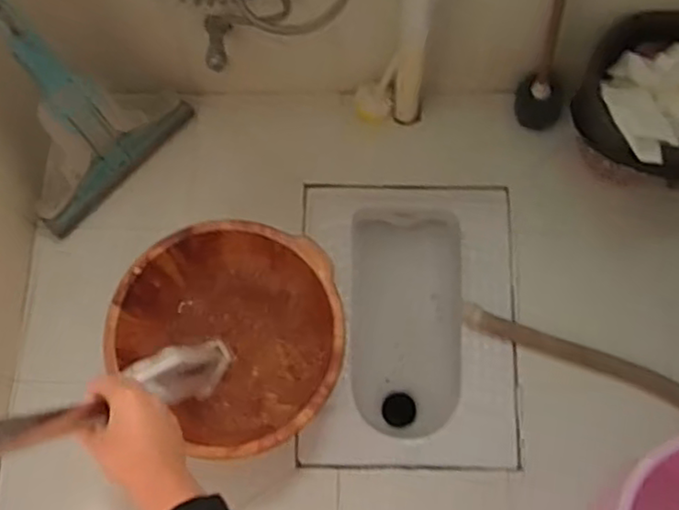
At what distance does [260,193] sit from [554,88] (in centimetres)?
66.8

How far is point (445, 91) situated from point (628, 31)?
370mm

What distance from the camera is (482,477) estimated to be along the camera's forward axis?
4.118ft

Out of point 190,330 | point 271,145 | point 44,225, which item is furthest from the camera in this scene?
point 271,145

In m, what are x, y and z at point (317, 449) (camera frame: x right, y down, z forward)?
(-0.040, 0.359, 1.248)

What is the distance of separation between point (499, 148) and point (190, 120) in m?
0.667

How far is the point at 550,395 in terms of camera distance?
1.248m

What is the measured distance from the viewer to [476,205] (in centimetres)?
136.4

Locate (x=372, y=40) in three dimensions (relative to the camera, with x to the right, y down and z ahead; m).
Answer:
(0.064, -0.408, 1.284)

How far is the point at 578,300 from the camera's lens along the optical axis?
4.870 ft

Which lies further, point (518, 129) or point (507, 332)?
point (518, 129)

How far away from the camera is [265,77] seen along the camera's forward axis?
4.674 ft

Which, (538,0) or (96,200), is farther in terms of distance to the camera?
(96,200)

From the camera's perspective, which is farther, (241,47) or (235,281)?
(241,47)

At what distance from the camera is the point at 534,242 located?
4.868 ft

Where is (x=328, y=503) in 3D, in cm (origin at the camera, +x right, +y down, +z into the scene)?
(-2.1, 45.1, 122.7)

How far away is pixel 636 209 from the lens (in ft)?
4.563

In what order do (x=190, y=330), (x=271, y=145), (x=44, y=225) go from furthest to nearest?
(x=271, y=145) → (x=44, y=225) → (x=190, y=330)

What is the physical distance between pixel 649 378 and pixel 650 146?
42.0cm

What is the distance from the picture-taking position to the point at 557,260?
4.826 feet

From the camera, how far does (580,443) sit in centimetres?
122.1

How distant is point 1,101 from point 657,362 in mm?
1366

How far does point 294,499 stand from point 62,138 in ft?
2.546
